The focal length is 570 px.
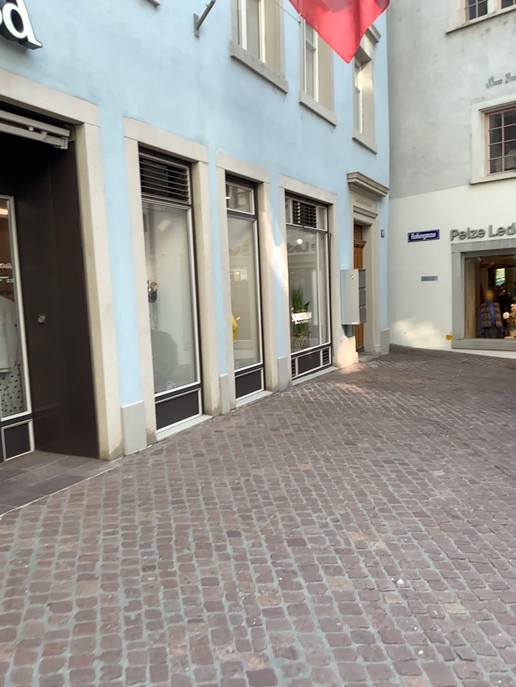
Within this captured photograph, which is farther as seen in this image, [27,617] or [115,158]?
[115,158]

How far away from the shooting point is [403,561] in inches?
117

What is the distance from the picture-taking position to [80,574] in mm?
2717

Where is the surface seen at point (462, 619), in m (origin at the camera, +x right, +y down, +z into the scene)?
(0.88, 1.21, 2.48)

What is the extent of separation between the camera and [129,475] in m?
4.18

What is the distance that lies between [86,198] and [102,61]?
109cm

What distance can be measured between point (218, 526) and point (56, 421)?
2058 mm

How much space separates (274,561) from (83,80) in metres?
3.65

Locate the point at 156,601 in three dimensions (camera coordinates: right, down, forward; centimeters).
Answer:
(-45, 114, 251)

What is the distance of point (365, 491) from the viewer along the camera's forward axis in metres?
3.95

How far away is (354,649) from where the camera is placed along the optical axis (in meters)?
2.24

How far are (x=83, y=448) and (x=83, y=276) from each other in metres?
1.38

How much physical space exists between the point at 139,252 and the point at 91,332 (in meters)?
0.87

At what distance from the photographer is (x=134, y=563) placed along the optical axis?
2834 millimetres

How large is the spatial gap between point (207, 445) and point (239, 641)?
8.96ft

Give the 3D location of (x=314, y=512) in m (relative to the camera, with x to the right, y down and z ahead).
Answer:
(0.34, 1.06, 3.55)

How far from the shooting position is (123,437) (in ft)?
15.5

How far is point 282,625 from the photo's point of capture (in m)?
2.38

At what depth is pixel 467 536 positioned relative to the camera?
330 cm
